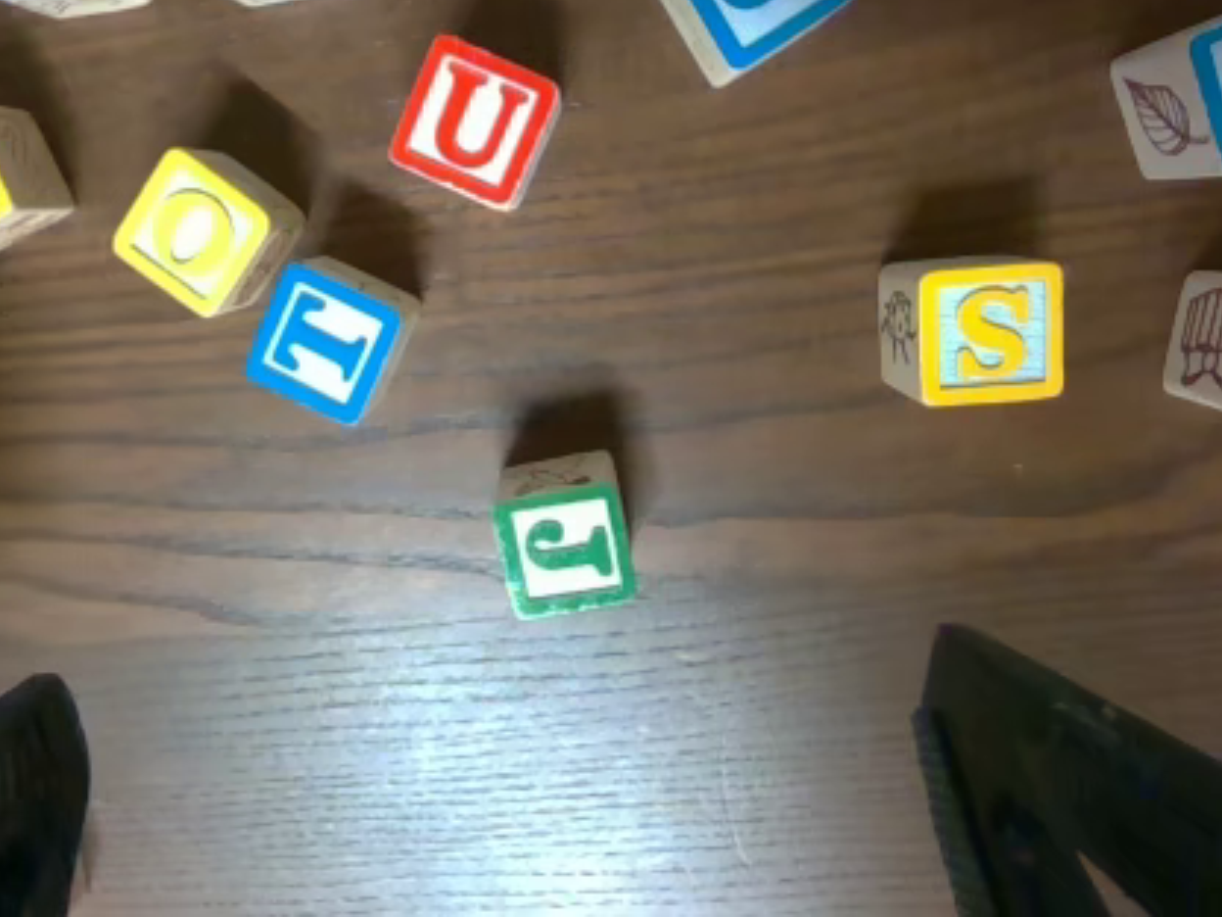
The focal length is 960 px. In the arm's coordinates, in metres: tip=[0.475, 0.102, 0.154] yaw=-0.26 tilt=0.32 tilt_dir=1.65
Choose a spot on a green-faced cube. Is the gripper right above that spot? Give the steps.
Green-faced cube: pixel (562, 539)
Going straight down, the gripper lands at: (541, 441)
Offset right in the picture ≈ 0.007 m
Offset up in the picture ≈ -0.018 m
Picture right, in the arm's axes = (cos(yaw), sin(yaw)) = (cos(-0.26), sin(-0.26)) = (0.966, -0.257)
Picture up, in the arm's axes = (-sin(yaw), cos(yaw)) = (0.257, 0.966)
Move = offset right * picture right + offset up * picture up = 0.007 * (0.966, -0.257) + (-0.018) * (0.257, 0.966) = (0.002, -0.019) m
Goal = tip + move = (0.475, 0.102) + (0.002, -0.019) = (0.477, 0.083) m
Distance to move = sqrt(0.002^2 + (-0.019)^2) = 0.019 m
Lined up (within 0.02 m)? 0.019 < 0.02, so yes
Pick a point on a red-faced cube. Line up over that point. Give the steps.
Red-faced cube: pixel (486, 107)
Going straight down, the gripper lands at: (541, 441)
Offset right in the picture ≈ -0.012 m
Offset up in the picture ≈ 0.081 m
Picture right, in the arm's axes = (cos(yaw), sin(yaw)) = (cos(-0.26), sin(-0.26)) = (0.966, -0.257)
Picture up, in the arm's axes = (-sin(yaw), cos(yaw)) = (0.257, 0.966)
Move = offset right * picture right + offset up * picture up = -0.012 * (0.966, -0.257) + 0.081 * (0.257, 0.966) = (0.009, 0.081) m
Goal = tip + move = (0.475, 0.102) + (0.009, 0.081) = (0.484, 0.183) m
Distance to move = sqrt(0.009^2 + 0.081^2) = 0.081 m
Lined up before moving (within 0.02 m)? 0.081 >= 0.02, so no
